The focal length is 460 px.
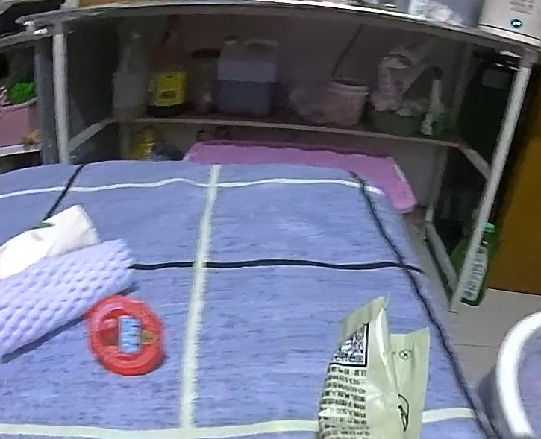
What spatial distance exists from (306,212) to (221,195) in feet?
0.285

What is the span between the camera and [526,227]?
112.9cm

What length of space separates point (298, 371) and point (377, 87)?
1.055 m

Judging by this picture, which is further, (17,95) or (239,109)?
(239,109)

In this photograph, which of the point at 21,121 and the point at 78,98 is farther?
the point at 78,98

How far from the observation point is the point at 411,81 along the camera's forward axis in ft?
3.758

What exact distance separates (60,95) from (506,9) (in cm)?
94.9

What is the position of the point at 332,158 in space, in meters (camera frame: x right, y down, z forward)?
(0.152, -0.158, 1.166)

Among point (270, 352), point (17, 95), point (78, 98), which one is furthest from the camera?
point (78, 98)

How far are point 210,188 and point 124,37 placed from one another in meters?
0.939

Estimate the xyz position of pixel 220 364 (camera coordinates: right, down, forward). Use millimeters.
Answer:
(-30, 80, 251)

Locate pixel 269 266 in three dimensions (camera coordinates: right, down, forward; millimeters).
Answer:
(-1, 35, 345)

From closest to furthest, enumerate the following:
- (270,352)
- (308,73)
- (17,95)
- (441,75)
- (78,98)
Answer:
(270,352) → (17,95) → (78,98) → (441,75) → (308,73)

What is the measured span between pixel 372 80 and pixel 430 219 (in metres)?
0.497

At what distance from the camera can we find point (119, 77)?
1.176 metres

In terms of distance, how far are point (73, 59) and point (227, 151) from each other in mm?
470

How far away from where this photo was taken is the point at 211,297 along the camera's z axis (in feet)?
1.011

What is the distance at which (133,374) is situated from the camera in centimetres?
24.4

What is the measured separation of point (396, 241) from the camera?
0.400 meters

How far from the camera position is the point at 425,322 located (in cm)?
29.0

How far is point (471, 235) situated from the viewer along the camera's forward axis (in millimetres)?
1054

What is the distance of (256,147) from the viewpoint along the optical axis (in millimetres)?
1219

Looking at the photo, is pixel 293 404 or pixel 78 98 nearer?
pixel 293 404
